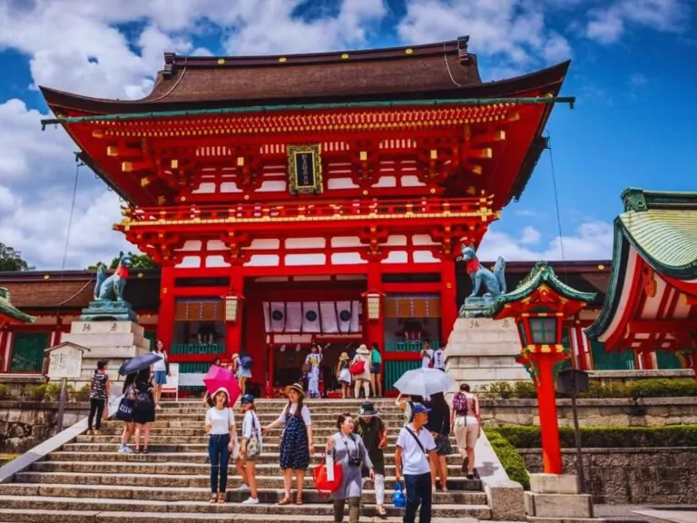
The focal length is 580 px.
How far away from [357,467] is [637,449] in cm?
816

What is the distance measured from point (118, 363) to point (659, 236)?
1356cm

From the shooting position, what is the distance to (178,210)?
1898 centimetres

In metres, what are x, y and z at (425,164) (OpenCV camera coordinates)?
(2.63, -3.35, 20.07)

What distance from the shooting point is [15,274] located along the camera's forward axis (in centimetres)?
2277

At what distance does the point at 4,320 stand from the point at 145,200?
12.6 m

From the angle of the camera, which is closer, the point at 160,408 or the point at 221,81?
the point at 160,408

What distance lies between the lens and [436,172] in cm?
1989

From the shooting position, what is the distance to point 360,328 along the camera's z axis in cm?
2062

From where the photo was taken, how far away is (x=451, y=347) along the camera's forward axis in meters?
15.1

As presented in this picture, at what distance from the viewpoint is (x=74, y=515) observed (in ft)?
27.9

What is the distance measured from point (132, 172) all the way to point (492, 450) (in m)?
16.2

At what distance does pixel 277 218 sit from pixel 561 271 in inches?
446

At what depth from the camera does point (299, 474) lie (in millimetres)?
8691

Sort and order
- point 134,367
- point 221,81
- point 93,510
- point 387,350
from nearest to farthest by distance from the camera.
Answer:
1. point 93,510
2. point 134,367
3. point 387,350
4. point 221,81

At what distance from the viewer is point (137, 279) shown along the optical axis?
2229 cm

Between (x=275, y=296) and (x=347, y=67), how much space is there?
1105cm

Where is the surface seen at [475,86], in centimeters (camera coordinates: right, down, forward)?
(395, -548, 1829)

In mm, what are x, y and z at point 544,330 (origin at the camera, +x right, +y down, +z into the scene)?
(3442, 1204, 10333)

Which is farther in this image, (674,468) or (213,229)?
(213,229)

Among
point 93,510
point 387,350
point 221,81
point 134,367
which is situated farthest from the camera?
point 221,81

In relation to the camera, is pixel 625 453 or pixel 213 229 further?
pixel 213 229

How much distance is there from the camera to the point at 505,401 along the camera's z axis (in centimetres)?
1346
